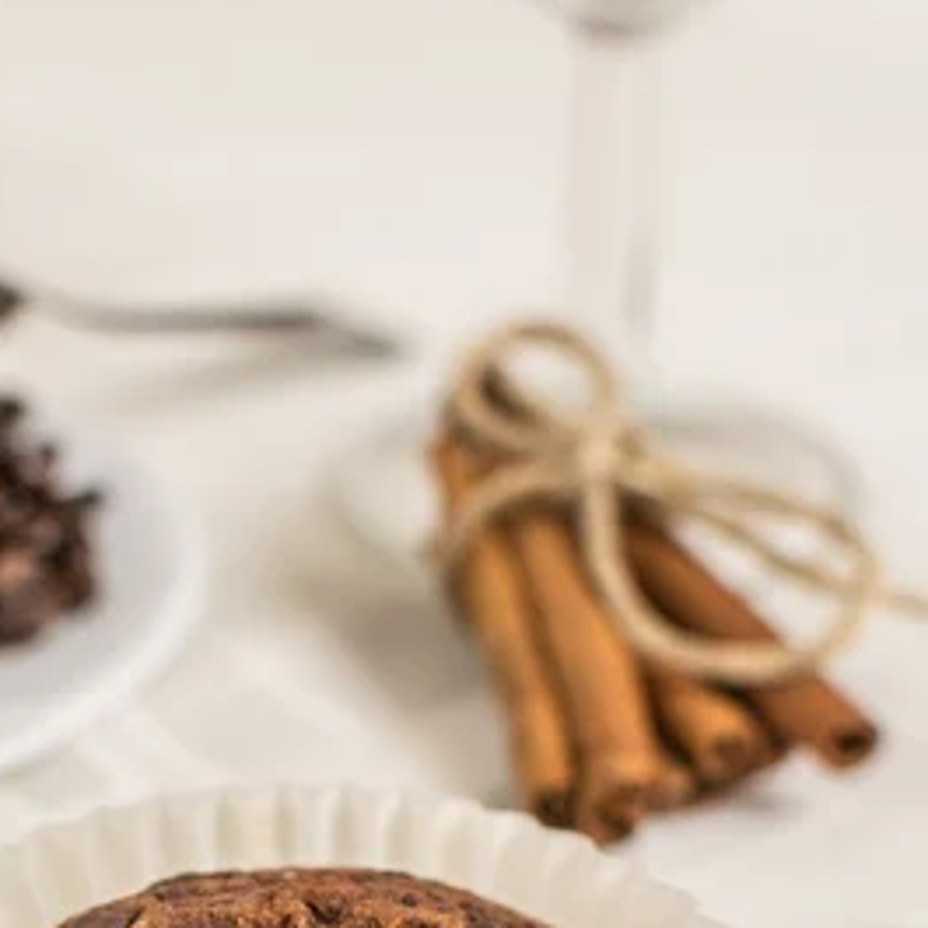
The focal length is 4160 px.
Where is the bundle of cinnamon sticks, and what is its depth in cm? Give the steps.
Position in the image: (614, 691)
Edges: (432, 464), (845, 768)
Apparent span = sqrt((845 - 432)^2 + (768 - 464)^2) = 513 px
Actual span ≈ 5.8 cm
Distance from the camera = focal length * actual span / apparent span = 4160 * 5.8 / 513 = 47.0 cm
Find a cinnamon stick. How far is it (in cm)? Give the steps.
Position in the image: (513, 656)
Edges: (449, 442), (562, 824)
Apparent span = sqrt((562 - 449)^2 + (824 - 442)^2) = 398 px
Actual span ≈ 4.5 cm
Distance from the camera = focal length * actual span / apparent span = 4160 * 4.5 / 398 = 47.0 cm
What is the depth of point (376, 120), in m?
0.65
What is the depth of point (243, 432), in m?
0.56
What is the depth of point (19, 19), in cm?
69.7
